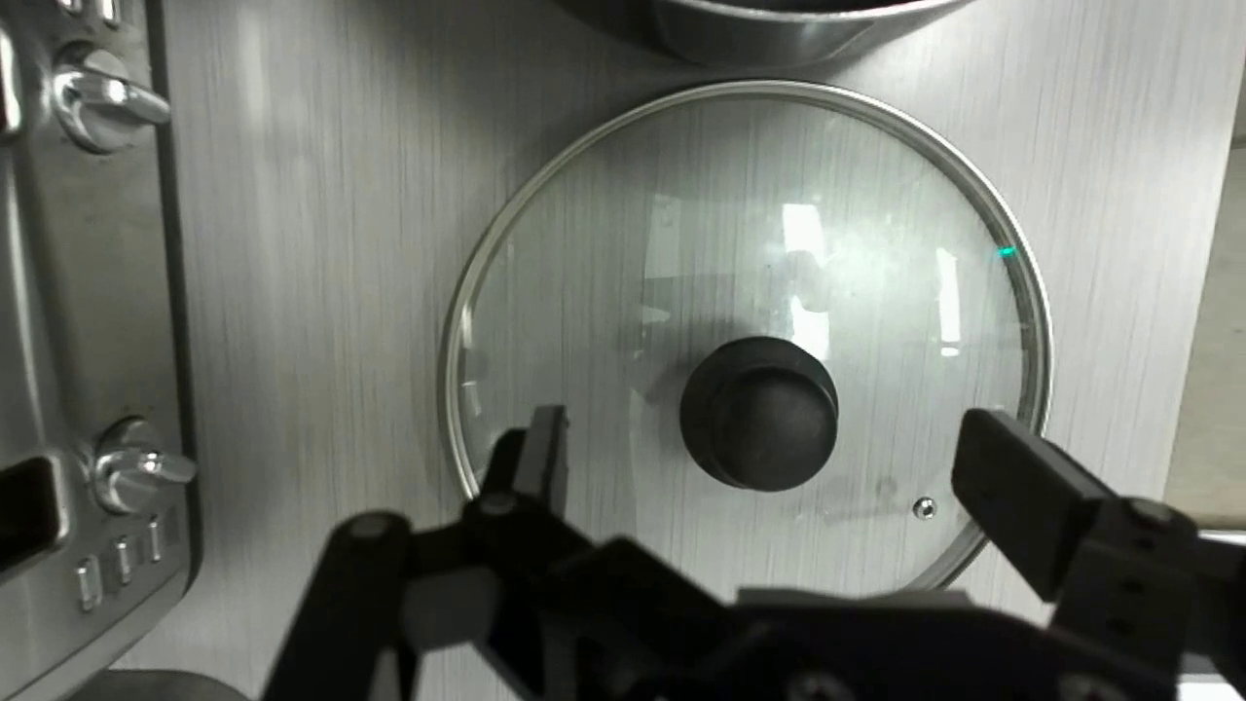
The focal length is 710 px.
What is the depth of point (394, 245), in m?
0.30
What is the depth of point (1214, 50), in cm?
28.3
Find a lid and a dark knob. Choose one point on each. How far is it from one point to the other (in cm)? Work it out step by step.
Lid: at (751, 285), depth: about 30.2 cm
Dark knob: at (759, 405), depth: about 25.9 cm
Gap across the image: about 4.8 cm
Depth gap = 30.2 - 25.9 = 4.3 cm
Total distance = sqrt(gap across the image^2 + depth gap^2) = sqrt(4.8^2 + 4.3^2) = 6.4 cm
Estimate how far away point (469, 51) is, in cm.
28.6
